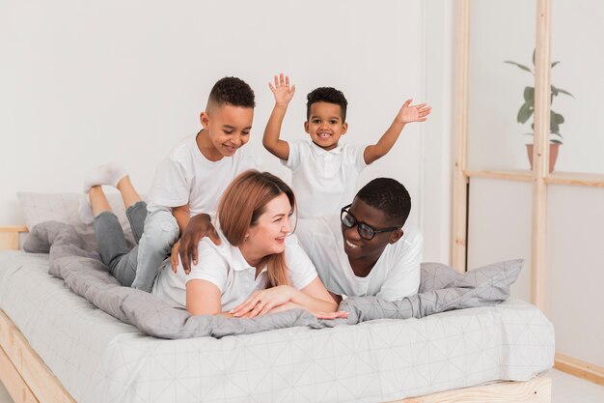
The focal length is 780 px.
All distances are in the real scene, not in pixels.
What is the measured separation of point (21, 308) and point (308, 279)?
3.05ft

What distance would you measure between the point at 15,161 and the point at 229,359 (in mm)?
2088

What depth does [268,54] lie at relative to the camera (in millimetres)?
3922

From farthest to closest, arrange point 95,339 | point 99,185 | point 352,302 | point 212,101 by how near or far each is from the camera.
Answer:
point 99,185
point 212,101
point 352,302
point 95,339

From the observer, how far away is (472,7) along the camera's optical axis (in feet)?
13.2

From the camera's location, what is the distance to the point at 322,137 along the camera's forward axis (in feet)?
10.2

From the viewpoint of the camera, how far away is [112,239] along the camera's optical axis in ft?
9.36

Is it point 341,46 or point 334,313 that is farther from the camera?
point 341,46

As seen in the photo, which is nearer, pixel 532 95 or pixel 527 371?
pixel 527 371

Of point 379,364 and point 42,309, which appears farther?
point 42,309

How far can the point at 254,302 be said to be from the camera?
204 centimetres

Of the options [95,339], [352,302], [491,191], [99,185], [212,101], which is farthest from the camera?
[491,191]

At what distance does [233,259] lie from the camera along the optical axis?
2162 mm

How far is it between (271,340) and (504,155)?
238cm

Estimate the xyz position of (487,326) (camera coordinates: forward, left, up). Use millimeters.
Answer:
(2051, -491, -329)

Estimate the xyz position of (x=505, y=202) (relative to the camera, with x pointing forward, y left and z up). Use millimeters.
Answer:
(3820, -1001, -5)

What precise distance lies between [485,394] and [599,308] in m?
1.47

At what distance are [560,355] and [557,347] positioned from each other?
0.05m

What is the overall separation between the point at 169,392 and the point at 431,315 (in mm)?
781

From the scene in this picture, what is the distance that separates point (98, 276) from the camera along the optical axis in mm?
2512

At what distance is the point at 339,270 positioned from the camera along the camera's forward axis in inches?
95.0

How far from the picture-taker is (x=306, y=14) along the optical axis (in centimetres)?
401

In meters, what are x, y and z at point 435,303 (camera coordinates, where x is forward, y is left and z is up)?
(2.12, -0.37, -0.28)
